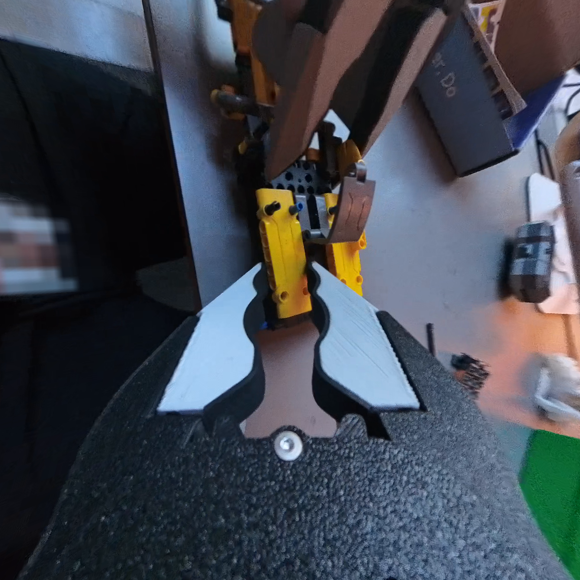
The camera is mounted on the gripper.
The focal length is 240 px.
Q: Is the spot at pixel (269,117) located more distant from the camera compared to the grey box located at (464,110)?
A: No.
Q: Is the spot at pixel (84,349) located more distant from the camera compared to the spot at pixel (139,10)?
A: No.
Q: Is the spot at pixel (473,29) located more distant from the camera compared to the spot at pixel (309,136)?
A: Yes.
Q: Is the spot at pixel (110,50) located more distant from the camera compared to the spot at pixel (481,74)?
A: Yes.
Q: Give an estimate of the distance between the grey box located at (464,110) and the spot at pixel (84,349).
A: Approx. 425 millimetres.
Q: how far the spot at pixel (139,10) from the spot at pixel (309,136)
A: Approx. 1148 millimetres.
